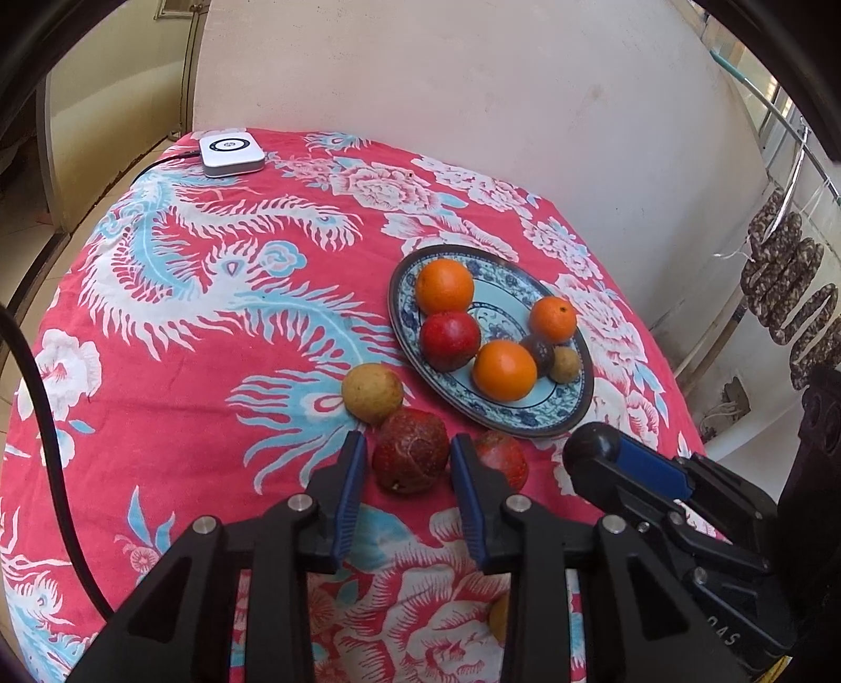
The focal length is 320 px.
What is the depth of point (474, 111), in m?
0.327
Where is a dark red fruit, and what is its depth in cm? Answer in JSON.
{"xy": [411, 458], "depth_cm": 11.3}
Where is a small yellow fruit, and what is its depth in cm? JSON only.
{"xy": [500, 615], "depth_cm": 9.6}
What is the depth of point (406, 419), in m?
0.122
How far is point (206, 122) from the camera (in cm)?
26.0
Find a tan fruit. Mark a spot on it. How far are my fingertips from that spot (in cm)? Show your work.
Where the fingertips would meet: pixel (405, 442), depth ≈ 13.1 cm
Tan fruit: pixel (372, 393), depth ≈ 12.9 cm
Ahead = object depth − fingertip depth = 12.9 − 13.1 = -0.2 cm
Right of the fingertips ≈ -1.3 cm
Down from the fingertips ≈ -2.1 cm
Straight-line distance = √(ahead² + right² + down²) = √((-0.2)² + (-1.3)² + (-2.1)²) = 2.5 cm
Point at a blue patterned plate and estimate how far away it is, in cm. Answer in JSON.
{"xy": [573, 415], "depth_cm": 17.1}
